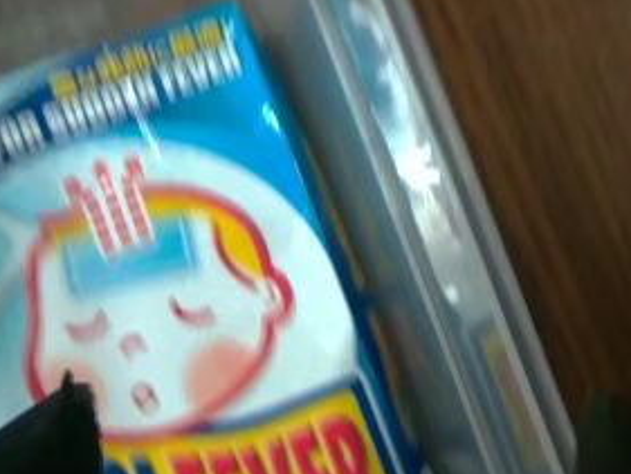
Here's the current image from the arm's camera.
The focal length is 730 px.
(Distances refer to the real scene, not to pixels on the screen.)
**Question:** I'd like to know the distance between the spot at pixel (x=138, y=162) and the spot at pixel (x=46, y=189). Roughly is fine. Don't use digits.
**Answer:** twenty-one millimetres

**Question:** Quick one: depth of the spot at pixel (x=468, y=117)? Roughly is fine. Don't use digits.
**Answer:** two hundred fourteen millimetres

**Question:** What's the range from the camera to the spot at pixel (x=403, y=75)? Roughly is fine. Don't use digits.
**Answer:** two hundred twelve millimetres

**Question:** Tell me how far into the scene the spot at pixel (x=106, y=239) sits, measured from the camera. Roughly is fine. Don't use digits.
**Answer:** one hundred sixty-seven millimetres

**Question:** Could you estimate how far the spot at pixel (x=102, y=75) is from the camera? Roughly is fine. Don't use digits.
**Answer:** one hundred sixty-nine millimetres

